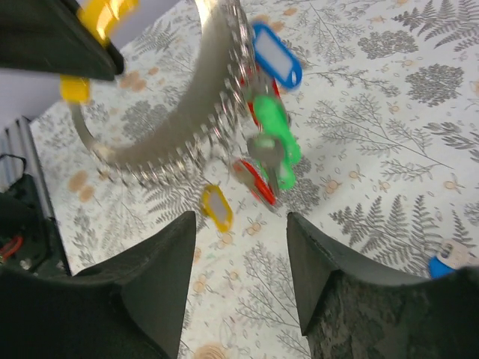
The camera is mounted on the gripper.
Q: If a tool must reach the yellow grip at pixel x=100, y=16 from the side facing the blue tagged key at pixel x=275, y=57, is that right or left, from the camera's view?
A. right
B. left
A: A
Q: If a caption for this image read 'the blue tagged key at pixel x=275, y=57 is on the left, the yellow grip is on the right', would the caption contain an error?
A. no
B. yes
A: B
